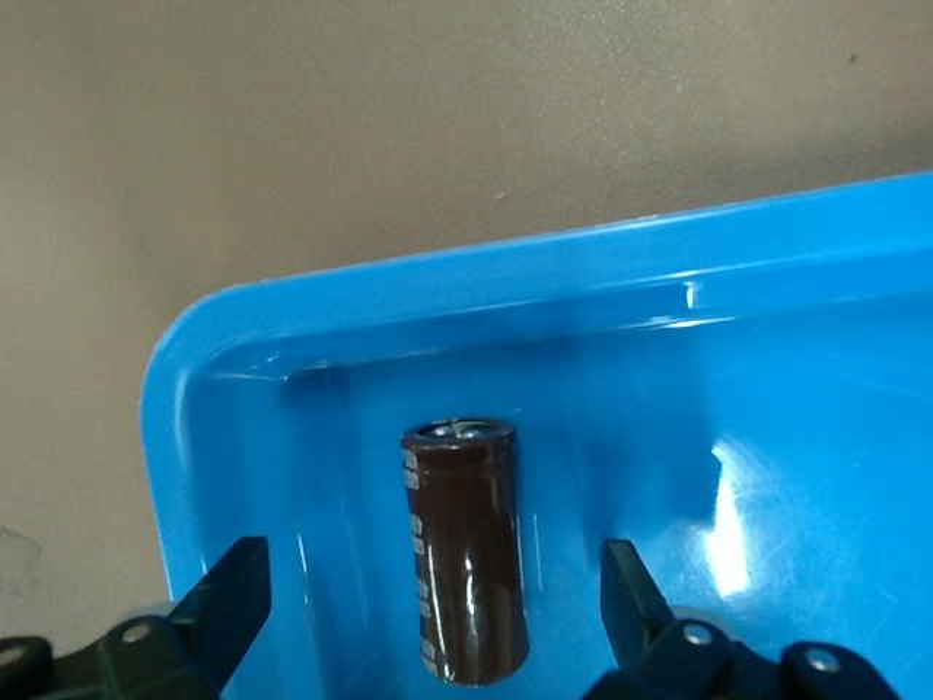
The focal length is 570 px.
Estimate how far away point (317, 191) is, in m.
0.165
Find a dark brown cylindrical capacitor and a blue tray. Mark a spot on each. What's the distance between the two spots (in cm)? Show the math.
Dark brown cylindrical capacitor: at (467, 553), depth: about 13.7 cm
Blue tray: at (190, 436), depth: about 14.8 cm
Difference in the image plane: about 7.8 cm
Depth difference = 14.8 - 13.7 = 1.1 cm
Distance = sqrt(difference in the image plane^2 + depth difference^2) = sqrt(7.8^2 + 1.1^2) = 7.9 cm
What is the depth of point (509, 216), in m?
0.154
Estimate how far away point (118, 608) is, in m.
0.196
